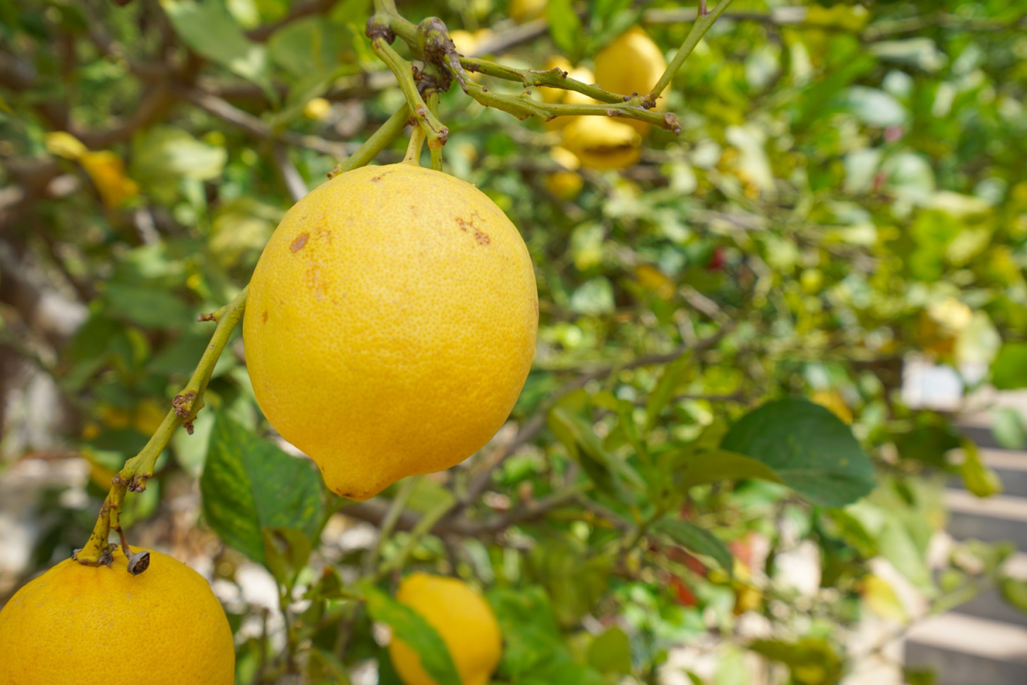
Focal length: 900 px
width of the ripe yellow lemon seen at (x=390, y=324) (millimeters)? 73 millimeters
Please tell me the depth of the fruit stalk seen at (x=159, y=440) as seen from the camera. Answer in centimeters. 22.4 centimeters
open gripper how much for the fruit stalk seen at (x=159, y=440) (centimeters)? 0.4 centimeters
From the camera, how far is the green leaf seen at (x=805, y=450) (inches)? 14.1 inches
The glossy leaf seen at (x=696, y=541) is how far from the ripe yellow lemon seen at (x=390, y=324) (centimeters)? 19.1 centimeters
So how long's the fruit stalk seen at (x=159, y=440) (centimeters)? 8.0 centimeters
